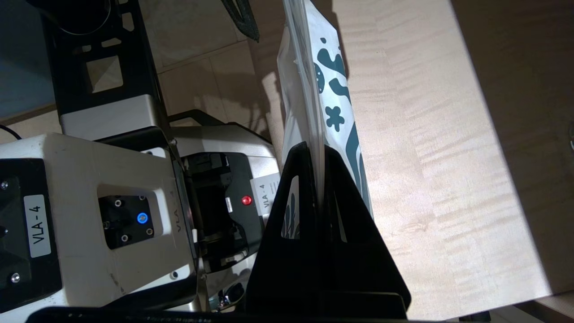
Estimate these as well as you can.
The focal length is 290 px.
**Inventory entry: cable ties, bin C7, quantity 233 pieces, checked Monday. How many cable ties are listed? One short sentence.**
The entry lists 233 pieces.

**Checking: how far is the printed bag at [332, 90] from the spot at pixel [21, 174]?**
0.204 m

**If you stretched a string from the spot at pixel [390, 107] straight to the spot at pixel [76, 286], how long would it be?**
0.291 m

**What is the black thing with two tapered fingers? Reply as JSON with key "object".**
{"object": "gripper"}

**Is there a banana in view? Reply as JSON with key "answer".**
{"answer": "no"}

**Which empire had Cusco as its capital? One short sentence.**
Cusco was the capital of the Inca Empire.

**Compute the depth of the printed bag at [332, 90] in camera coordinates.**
0.153 m

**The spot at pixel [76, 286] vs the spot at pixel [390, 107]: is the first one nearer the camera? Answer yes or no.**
yes

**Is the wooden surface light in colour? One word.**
Yes

